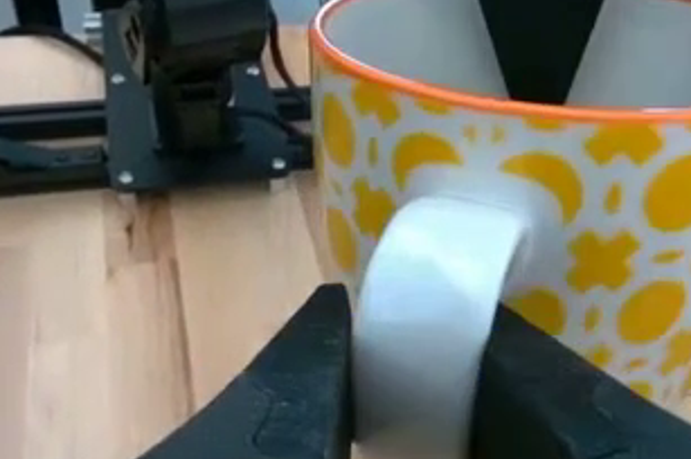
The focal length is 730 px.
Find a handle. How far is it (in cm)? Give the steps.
Position in the image: (435, 280)
Endpoints: (355, 332), (478, 360)
Size in the image = √((478 − 355)² + (360 − 332)²) = 126 px
Physical size ≈ 1.5 cm
Depth = focal length × physical size ÷ size in the image = 730 × 1.5 ÷ 126 = 8.7 cm
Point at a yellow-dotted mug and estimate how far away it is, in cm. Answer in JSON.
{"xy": [575, 212], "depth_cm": 10.3}
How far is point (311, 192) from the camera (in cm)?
54.7
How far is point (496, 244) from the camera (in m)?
0.09
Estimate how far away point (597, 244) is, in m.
0.10
